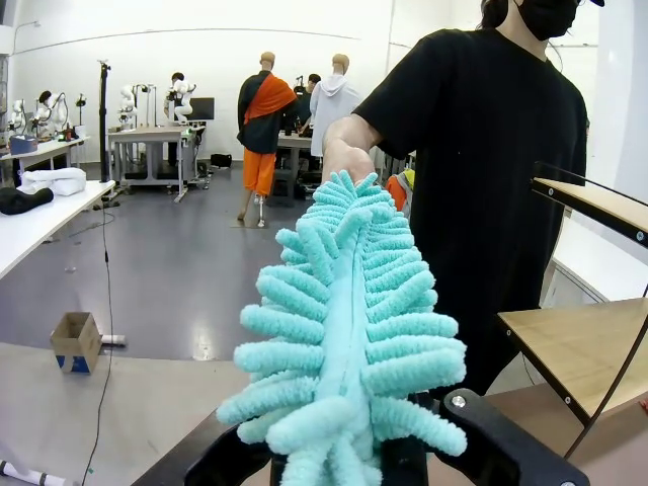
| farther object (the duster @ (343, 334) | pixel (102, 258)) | pixel (102, 258) |
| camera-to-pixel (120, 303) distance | 2.12 m |
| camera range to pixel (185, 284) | 2.44 m |
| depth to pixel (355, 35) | 4.95 m |
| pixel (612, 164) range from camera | 1.47 m |
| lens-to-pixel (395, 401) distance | 0.08 m |
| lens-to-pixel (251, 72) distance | 4.97 m |
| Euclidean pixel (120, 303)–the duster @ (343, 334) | 2.46 m |
